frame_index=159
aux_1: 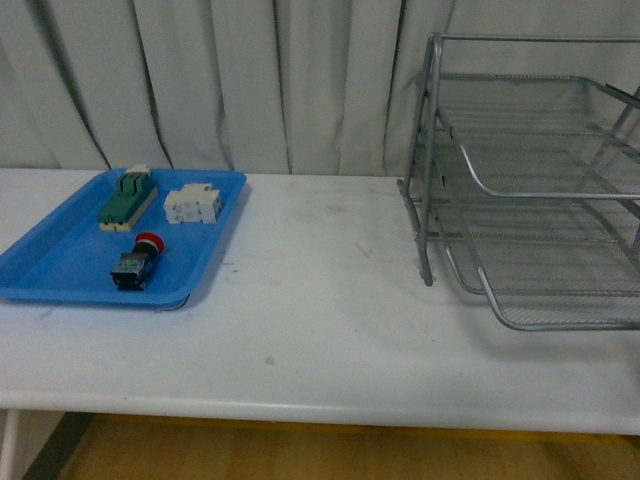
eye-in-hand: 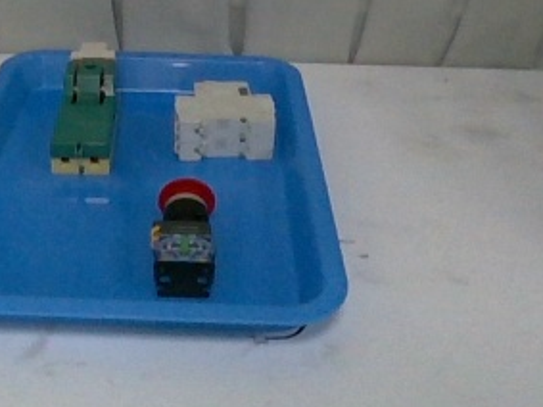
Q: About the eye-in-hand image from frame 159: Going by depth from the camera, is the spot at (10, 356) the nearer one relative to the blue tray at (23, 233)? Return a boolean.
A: true
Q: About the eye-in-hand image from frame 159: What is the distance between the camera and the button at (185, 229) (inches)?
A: approximately 18.5 inches
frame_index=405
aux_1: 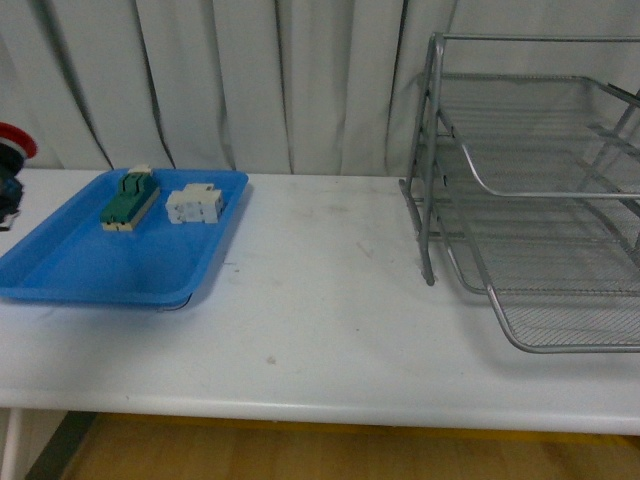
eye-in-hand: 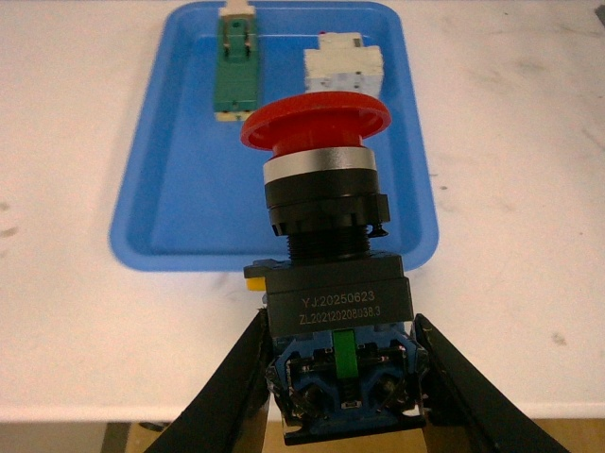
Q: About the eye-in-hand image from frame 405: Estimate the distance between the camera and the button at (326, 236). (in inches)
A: approximately 3.3 inches
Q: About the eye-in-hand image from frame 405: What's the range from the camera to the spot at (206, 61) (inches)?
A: approximately 16.7 inches
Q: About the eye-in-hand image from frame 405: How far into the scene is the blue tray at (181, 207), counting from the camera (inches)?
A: approximately 13.4 inches
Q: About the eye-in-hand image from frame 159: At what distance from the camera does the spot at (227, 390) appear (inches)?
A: approximately 16.7 inches
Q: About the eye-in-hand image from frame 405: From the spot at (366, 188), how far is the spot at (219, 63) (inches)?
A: approximately 13.7 inches
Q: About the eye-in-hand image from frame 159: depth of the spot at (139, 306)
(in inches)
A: approximately 16.9 inches
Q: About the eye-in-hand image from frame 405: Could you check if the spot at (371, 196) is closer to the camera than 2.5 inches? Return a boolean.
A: false
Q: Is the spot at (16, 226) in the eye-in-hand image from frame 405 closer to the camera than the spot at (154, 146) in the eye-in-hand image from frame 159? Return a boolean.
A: true
